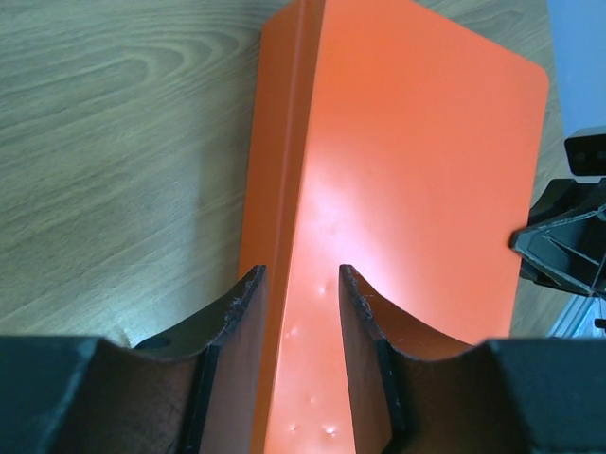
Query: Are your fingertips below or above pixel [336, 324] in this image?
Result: above
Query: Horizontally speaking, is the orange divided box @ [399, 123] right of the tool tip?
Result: yes
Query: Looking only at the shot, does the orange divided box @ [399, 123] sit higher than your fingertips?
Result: yes
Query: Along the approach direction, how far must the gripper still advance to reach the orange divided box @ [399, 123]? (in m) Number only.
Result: 0.109
